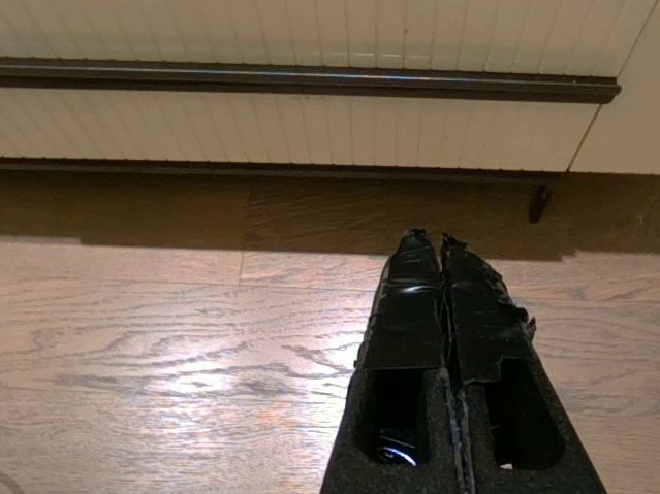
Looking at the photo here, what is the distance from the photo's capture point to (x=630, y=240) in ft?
2.47

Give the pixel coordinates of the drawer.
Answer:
(248,123)

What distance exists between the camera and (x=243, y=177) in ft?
2.73

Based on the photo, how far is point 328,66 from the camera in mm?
536

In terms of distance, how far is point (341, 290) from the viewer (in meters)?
0.76

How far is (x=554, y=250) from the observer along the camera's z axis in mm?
758

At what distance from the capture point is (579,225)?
2.519ft

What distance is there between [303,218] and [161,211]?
0.17 m

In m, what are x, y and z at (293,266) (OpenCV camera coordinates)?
(-0.041, 0.024, 0.776)

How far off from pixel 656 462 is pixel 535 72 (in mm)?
413

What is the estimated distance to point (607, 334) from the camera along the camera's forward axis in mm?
709

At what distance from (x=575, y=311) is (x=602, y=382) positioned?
0.08 meters

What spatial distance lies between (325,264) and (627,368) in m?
0.35

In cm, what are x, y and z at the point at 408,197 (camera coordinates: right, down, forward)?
(9.5, -5.8, 80.8)

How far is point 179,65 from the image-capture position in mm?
543
